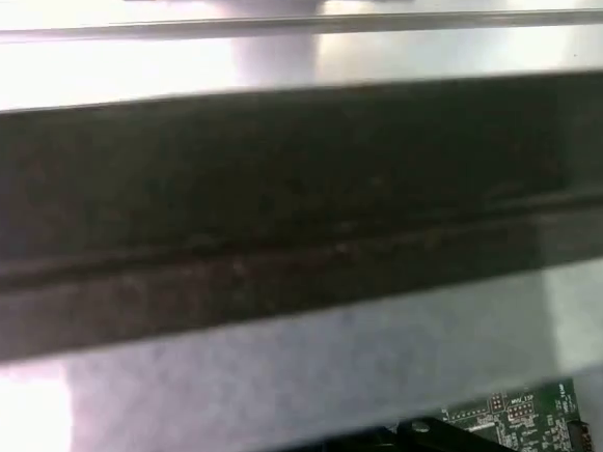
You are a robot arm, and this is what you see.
Seen from the camera, point (217, 39) lies at a depth of 20.2 centimeters.
The camera sees point (571, 400) at a depth of 19.2 centimeters.
The distance between the lens and point (283, 25) is 21.1 centimeters.
